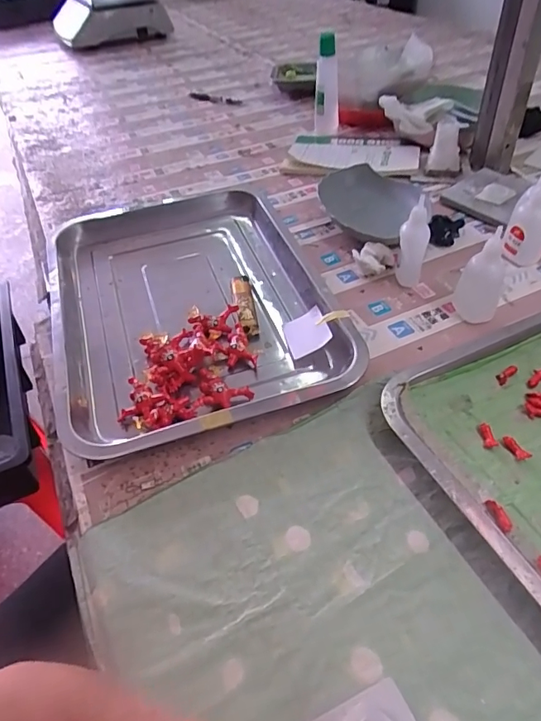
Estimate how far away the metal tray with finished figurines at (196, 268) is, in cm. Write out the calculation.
Edge pixels: (56, 425), (360, 335)
True size ≈ 32.7 cm
Apparent size = √((360 − 56)² + (425 − 335)²) = 317 px
Focal length ≈ 490 px
Depth = focal length × true size ÷ apparent size = 490 × 32.7 ÷ 317 = 50.5 cm
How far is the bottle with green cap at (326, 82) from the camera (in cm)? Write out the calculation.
Edge pixels: (326, 31), (326, 135)
True size ≈ 16.6 cm
Apparent size = 135 − 31 = 104 px
Depth = focal length × true size ÷ apparent size = 490 × 16.6 ÷ 104 = 78.2 cm
